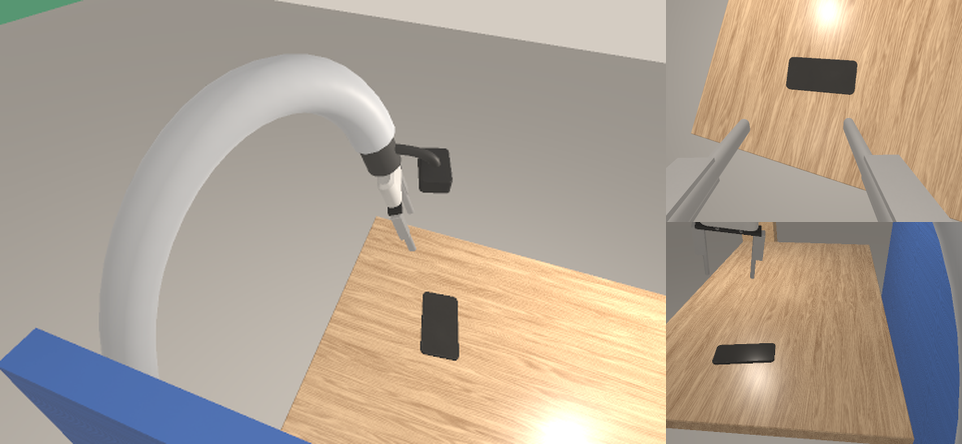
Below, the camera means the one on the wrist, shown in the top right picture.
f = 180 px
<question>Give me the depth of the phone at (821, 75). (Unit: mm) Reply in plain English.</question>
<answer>It's about 407 mm away.</answer>
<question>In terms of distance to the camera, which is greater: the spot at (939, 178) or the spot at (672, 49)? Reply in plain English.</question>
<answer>The spot at (672, 49) is more distant.</answer>
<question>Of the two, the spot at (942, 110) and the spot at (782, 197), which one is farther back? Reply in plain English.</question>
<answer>The spot at (782, 197) is further away.</answer>
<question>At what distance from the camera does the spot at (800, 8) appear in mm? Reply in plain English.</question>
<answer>Somewhere near 433 mm.</answer>
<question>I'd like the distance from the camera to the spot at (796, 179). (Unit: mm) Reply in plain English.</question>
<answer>About 1074 mm from the camera.</answer>
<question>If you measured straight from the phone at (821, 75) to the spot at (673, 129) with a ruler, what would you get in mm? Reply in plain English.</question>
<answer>About 1290 mm apart.</answer>
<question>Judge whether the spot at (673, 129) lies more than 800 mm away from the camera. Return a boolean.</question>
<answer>true</answer>
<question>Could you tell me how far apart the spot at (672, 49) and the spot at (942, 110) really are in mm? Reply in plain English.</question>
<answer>Looks like 1612 mm.</answer>
